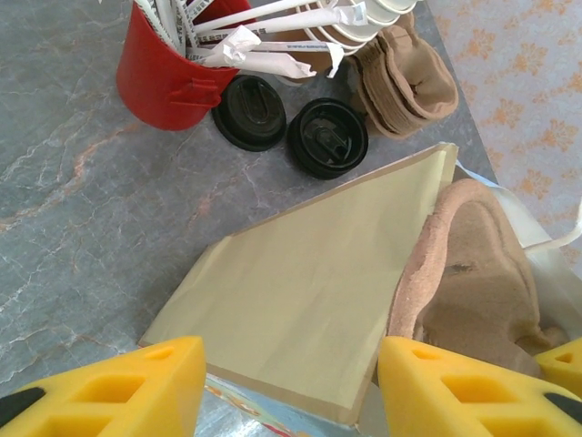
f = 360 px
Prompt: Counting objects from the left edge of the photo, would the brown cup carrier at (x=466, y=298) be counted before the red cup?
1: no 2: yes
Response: 1: no

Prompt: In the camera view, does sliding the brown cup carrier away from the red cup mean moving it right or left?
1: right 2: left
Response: 1: right

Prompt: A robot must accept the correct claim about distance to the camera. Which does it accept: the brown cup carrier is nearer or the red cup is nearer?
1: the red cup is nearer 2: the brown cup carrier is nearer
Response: 2: the brown cup carrier is nearer

